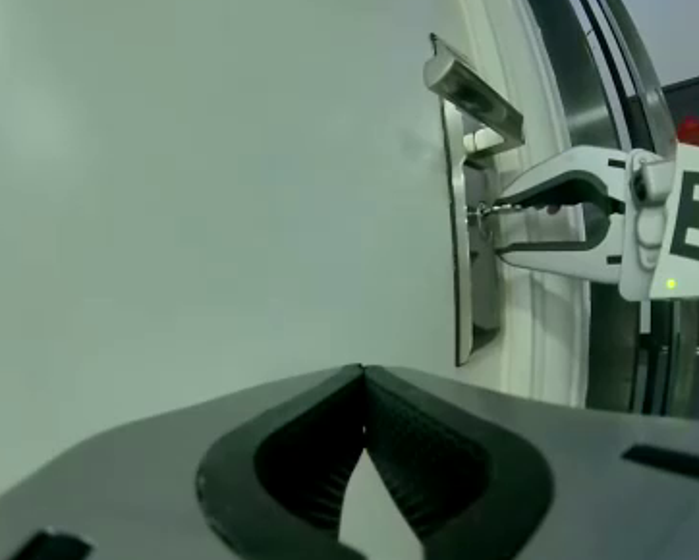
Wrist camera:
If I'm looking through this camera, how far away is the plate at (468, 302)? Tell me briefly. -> 9.8in from the camera.
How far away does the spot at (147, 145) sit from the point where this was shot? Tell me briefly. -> 4.6in from the camera.
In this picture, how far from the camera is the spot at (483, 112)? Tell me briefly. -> Around 6.7in.
